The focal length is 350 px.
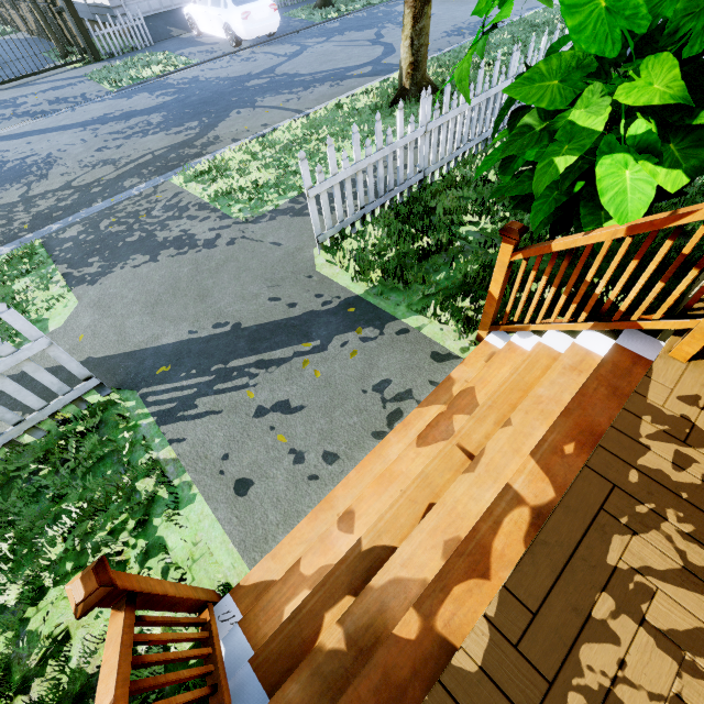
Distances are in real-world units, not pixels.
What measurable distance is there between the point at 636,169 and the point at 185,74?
45.7 feet

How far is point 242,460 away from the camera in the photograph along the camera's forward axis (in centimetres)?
278

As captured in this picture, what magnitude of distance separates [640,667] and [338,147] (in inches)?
283

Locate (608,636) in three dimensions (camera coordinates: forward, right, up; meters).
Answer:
(1.35, 0.98, -1.09)

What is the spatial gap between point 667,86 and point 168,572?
12.5ft

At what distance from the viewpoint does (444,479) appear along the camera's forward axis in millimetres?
2098

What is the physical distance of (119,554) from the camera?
8.06 feet

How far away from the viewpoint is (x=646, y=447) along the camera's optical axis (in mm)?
1758

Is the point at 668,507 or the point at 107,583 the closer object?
the point at 107,583

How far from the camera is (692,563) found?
4.77 feet

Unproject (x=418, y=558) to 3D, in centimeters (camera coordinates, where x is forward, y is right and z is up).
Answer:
(173, 33, -102)

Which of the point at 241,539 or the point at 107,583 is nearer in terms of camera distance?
the point at 107,583

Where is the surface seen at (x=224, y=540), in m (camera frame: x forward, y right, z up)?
(2.43, -0.88, -1.30)

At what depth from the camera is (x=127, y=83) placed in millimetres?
10859

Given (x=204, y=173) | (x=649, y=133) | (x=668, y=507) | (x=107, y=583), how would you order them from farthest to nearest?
(x=204, y=173)
(x=649, y=133)
(x=668, y=507)
(x=107, y=583)

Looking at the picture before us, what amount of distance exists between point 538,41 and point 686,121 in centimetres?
1054

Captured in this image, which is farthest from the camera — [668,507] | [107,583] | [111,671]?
[668,507]

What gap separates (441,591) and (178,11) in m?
21.8

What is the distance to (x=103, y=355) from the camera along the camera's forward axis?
376 cm

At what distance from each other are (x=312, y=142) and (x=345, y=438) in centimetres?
599

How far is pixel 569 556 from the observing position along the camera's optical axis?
59.7 inches

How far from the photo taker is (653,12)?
169 cm

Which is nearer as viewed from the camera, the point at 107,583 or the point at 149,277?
the point at 107,583
